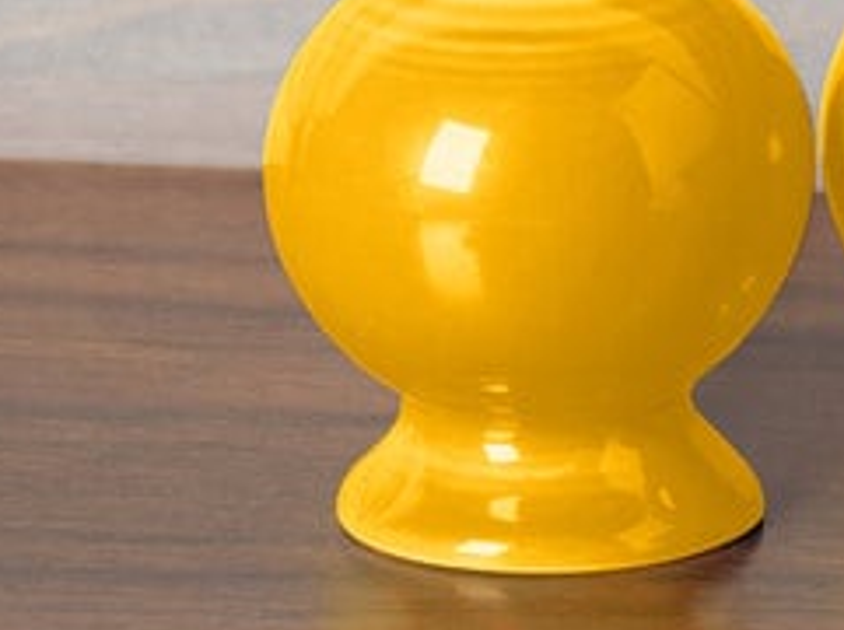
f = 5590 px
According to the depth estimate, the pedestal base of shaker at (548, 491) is 23.2 inches from the camera.
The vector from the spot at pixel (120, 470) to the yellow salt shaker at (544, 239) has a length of 2.7 inches.
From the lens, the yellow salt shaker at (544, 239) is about 22.6 inches away.
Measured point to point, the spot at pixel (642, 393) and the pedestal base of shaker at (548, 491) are 0.6 inches apart.
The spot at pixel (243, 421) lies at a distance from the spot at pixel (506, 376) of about 2.5 inches.
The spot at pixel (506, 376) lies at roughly 22.8 inches from the camera.
